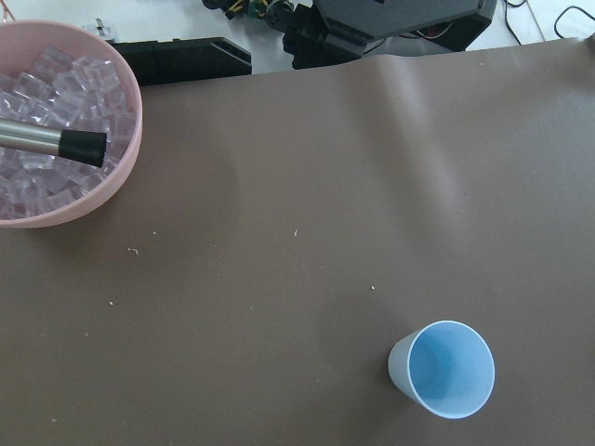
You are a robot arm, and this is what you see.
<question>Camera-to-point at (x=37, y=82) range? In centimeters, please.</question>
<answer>41.6 centimetres</answer>
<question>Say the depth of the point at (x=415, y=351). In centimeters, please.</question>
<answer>44.1 centimetres</answer>
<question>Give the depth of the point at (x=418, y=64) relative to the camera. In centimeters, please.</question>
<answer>55.0 centimetres</answer>
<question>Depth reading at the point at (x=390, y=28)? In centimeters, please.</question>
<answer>54.4 centimetres</answer>
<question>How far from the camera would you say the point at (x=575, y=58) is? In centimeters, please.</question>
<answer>58.7 centimetres</answer>
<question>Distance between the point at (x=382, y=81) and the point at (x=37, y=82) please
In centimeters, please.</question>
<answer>37.8 centimetres</answer>
